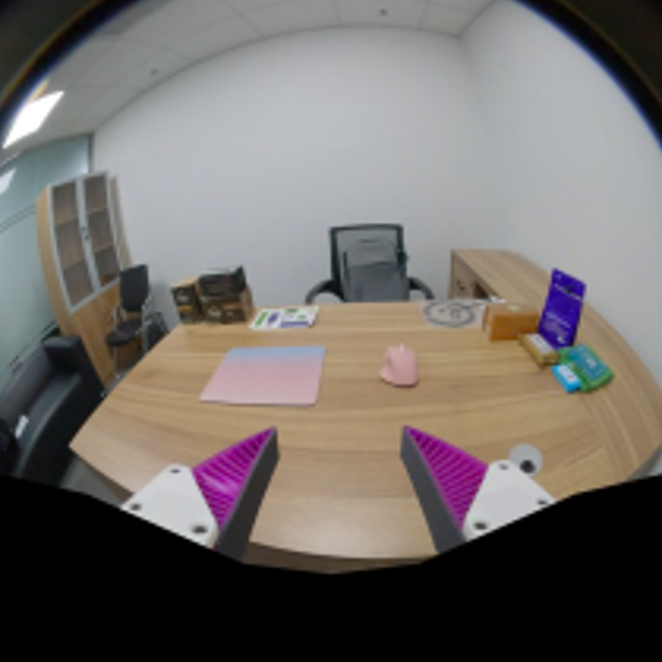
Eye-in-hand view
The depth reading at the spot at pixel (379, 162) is 160 centimeters.
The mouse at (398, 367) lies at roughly 53 centimeters from the camera.
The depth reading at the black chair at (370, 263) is 140 centimeters.
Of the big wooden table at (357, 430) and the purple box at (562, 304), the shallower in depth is the big wooden table.
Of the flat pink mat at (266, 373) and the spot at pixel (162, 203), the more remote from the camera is the spot at pixel (162, 203).
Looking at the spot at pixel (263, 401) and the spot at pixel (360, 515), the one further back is the spot at pixel (263, 401).
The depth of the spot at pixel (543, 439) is 33 centimeters.
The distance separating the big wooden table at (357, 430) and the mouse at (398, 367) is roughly 16 centimeters.
